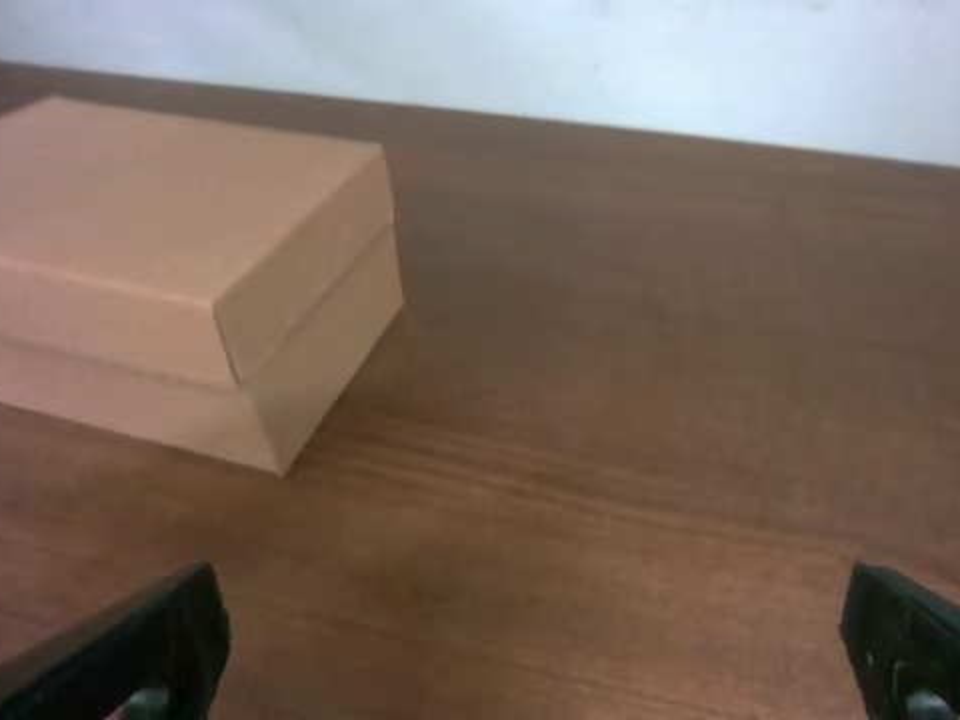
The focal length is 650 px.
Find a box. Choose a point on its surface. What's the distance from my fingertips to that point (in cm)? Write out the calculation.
Where the fingertips would meet: pixel (538, 596), depth: about 9.5 cm
Box: pixel (157, 299), depth: about 23.0 cm
Forward = object depth - fingertip depth = 23.0 - 9.5 = 13.5 cm
Right of the fingertips: about -13.7 cm
Down from the fingertips: about -5.6 cm
Straight-line distance = sqrt(forward^2 + right^2 + down^2) = sqrt(13.5^2 + (-13.7)^2 + (-5.6)^2) = 20.0 cm
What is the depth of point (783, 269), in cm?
43.1
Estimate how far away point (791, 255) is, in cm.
44.4
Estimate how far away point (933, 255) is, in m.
0.450
